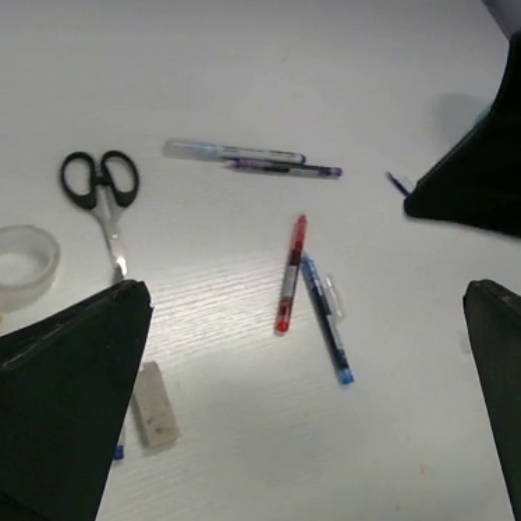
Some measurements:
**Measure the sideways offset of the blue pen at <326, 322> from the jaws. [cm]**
right: 0.6

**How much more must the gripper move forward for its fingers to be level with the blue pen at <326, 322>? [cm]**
14.6

